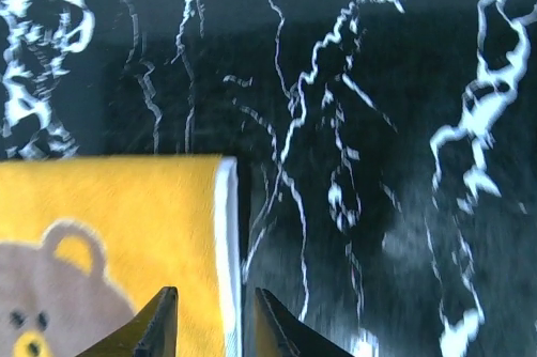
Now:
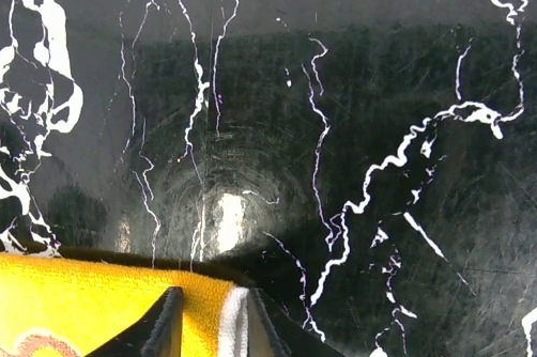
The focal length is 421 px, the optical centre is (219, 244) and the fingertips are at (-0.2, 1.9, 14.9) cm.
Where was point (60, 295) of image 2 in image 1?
[81, 185]
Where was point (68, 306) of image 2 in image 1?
[87, 195]
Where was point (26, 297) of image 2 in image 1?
[50, 193]
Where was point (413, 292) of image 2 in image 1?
[354, 137]
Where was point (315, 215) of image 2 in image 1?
[278, 88]
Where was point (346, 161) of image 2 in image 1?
[298, 43]
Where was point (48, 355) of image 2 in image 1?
[70, 244]
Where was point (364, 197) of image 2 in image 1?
[313, 68]
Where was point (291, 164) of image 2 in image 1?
[258, 50]
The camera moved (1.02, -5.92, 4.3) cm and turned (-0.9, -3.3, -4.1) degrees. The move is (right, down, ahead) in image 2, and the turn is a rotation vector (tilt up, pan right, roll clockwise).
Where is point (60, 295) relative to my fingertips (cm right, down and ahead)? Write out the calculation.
Match in image 1: (81, 185)
Lens distortion: small
With the camera's turn undone = (81, 185) rotated by (0.9, 3.3, 4.1) degrees = (112, 171)
Parallax in y = 171 − 295 = -124 px
Pixels from centre = 171 − 244 = -73 px
Depth = (focal length × move down − pixels from centre × move ahead) ÷ parallax = (421 × (-5.92) − (-73) × 4.3) ÷ (-124) = (-2492.32 − (-313.9)) ÷ (-124) = -2178.42 ÷ (-124) = 17.6 cm
Right of the camera = (x − centre x) × depth ÷ focal length = (60 − 219) × 17.6 ÷ 421 = -6.6 cm
Down from the camera = (y − centre y) × depth ÷ focal length = (295 − 244) × 17.6 ÷ 421 = 2.1 cm
From the fingertips = (right, down, depth) − fingertips = (-6.6, 2.1, 17.6) − (-0.2, 1.9, 14.9) = (-6.4, 0.2, 2.7) cm
Would closing now pinch that exact spot? no
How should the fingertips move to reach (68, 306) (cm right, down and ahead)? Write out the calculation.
Match in image 1: (87, 195)
Lens distortion: small
With the camera's turn undone = (87, 195) rotated by (0.9, 3.3, 4.1) degrees = (117, 181)
Parallax in y = 181 − 306 = -125 px
Pixels from centre = 181 − 244 = -63 px
Depth = (focal length × move down − pixels from centre × move ahead) ÷ parallax = (421 × (-5.92) − (-63) × 4.3) ÷ (-125) = (-2492.32 − (-270.9)) ÷ (-125) = -2221.42 ÷ (-125) = 17.8 cm
Right of the camera = (x − centre x) × depth ÷ focal length = (68 − 219) × 17.8 ÷ 421 = -6.4 cm
Down from the camera = (y − centre y) × depth ÷ focal length = (306 − 244) × 17.8 ÷ 421 = 2.6 cm
From the fingertips = (right, down, depth) − fingertips = (-6.4, 2.6, 17.8) − (-0.2, 1.9, 14.9) = (-6.2, 0.7, 2.9) cm
Would closing now pinch that exact spot? no
